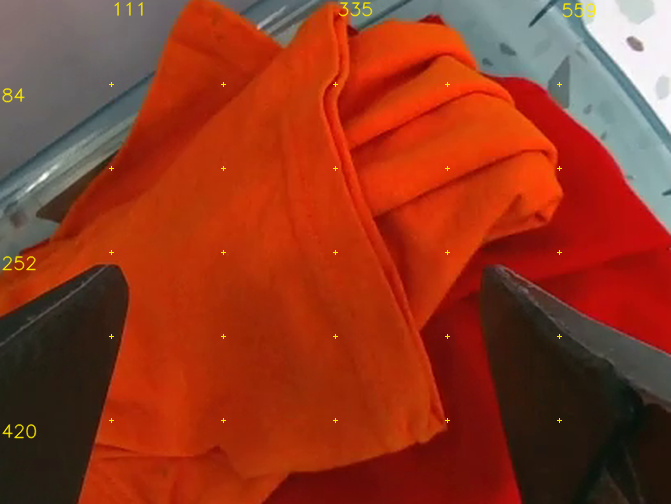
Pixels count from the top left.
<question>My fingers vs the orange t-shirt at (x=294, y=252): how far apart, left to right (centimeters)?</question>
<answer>0.4 cm to the left.</answer>
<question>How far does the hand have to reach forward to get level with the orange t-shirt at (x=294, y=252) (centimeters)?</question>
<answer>Around 3.0 cm.</answer>
